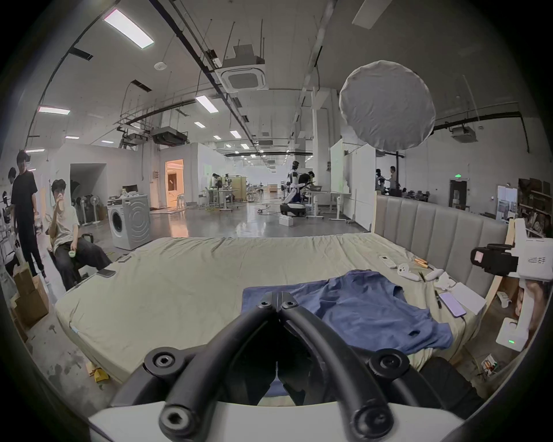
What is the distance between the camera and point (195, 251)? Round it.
Close to 39 in.
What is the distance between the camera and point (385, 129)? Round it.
Close to 42 in.
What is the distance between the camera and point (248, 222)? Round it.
Close to 162 in.
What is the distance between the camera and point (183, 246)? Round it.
Close to 42 in.
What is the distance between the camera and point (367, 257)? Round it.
Close to 35 in.
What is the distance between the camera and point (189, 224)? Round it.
Close to 155 in.
